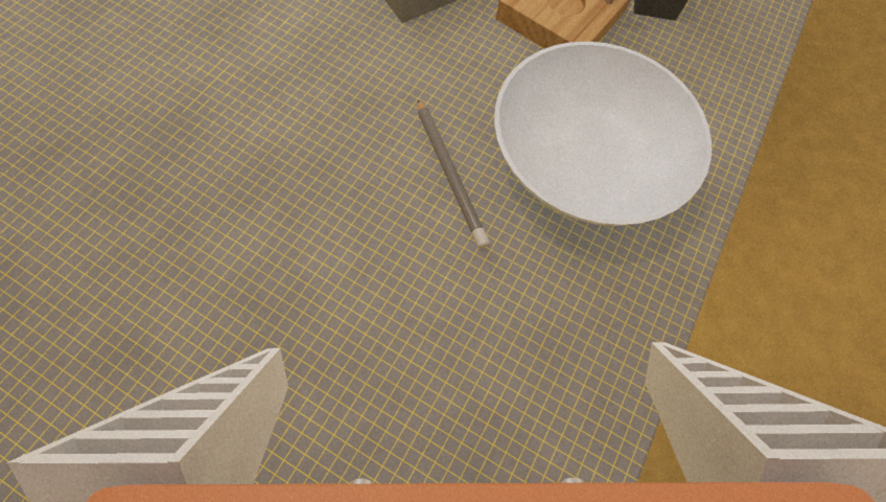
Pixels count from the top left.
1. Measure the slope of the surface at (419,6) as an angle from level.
90 deg
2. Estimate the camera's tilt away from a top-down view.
22 deg
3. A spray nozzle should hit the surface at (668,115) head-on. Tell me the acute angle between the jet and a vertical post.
53 deg
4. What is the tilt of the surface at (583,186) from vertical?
90 deg
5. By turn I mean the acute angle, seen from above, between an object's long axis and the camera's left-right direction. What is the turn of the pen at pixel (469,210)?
68 deg
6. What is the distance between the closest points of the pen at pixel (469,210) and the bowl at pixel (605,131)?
3.5 centimeters
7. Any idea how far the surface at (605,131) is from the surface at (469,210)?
12.8 centimeters
